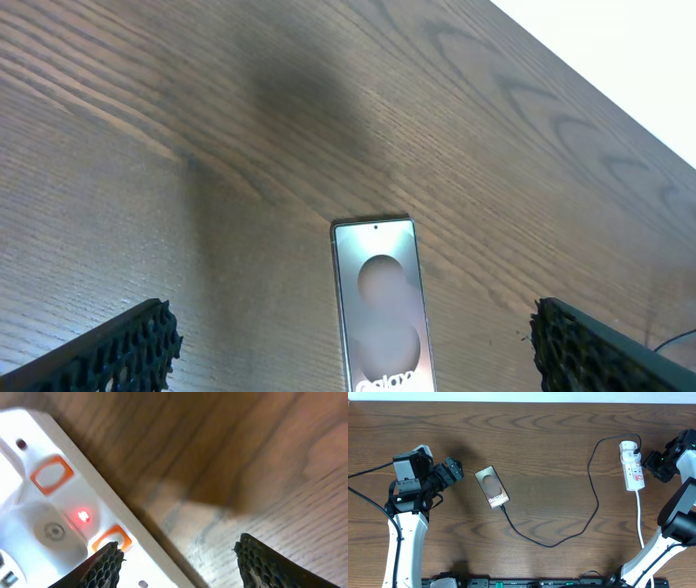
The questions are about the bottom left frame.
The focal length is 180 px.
The small red lamp located at (83, 516) sideways from the fingers: how far, in cm? Count right as positive.
=> -5.5
In the direction the gripper is pointing, how far off is the small red lamp located at (83, 516), in cm?
=> 1.9
